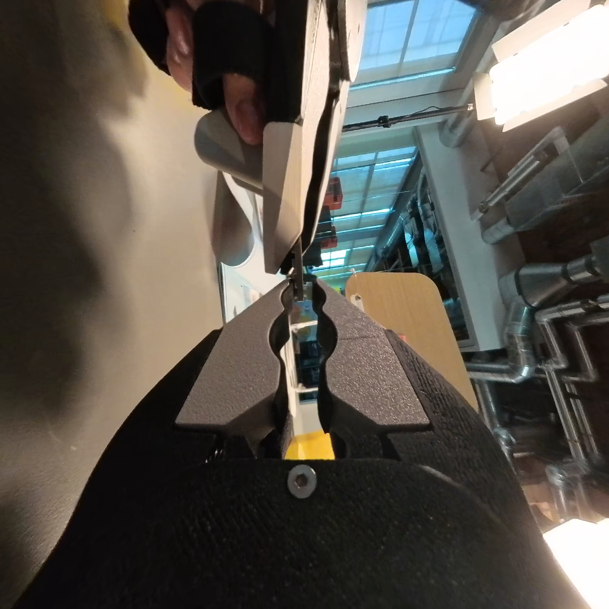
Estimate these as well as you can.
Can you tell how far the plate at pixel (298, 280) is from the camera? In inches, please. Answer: Its depth is about 5.2 in.
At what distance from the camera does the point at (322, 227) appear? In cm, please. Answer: Around 486.8 cm.
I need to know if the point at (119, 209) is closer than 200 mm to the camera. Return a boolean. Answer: true
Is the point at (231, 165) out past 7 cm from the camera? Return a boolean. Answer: true
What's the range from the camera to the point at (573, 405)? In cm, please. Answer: Around 239.7 cm.
